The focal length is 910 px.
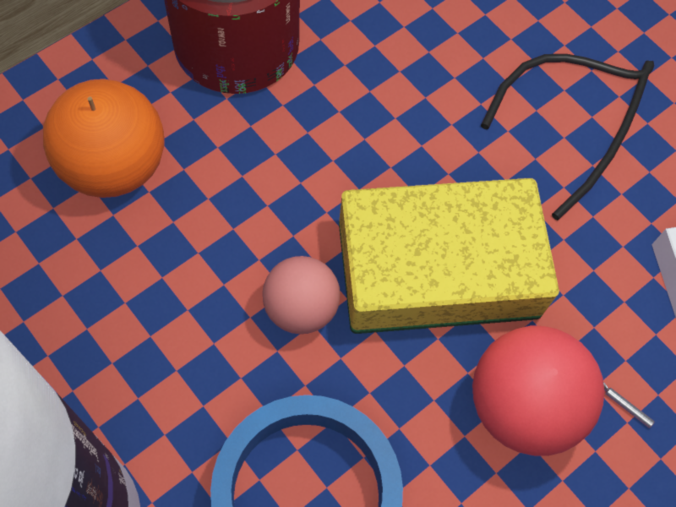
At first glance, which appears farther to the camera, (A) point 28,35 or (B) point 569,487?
(A) point 28,35

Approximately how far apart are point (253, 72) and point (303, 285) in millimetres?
150

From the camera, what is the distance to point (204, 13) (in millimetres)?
500

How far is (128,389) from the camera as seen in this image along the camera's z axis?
0.49 meters

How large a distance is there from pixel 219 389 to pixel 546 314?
0.19 meters

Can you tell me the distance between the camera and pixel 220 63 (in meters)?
0.54

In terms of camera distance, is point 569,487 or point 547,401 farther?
point 569,487

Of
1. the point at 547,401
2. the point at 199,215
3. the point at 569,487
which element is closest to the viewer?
the point at 547,401

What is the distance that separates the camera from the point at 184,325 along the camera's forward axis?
0.51m

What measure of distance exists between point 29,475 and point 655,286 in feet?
1.26

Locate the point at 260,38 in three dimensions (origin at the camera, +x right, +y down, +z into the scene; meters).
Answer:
(-0.045, -0.124, 0.524)

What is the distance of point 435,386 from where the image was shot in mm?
504

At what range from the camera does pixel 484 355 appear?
47.0cm

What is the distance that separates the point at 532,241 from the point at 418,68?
15.5 centimetres

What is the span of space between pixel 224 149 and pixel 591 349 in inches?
9.79

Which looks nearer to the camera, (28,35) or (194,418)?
(194,418)

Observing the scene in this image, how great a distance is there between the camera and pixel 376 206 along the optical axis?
1.649ft

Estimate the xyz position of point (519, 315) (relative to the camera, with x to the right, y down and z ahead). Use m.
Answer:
(0.102, 0.035, 0.512)

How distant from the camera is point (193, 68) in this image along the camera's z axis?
55.6 cm

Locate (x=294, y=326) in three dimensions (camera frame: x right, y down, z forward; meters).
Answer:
(-0.023, 0.039, 0.486)

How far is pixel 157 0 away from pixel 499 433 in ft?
1.18

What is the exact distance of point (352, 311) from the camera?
49.0cm

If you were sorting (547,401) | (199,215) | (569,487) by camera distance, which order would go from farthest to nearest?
(199,215) → (569,487) → (547,401)
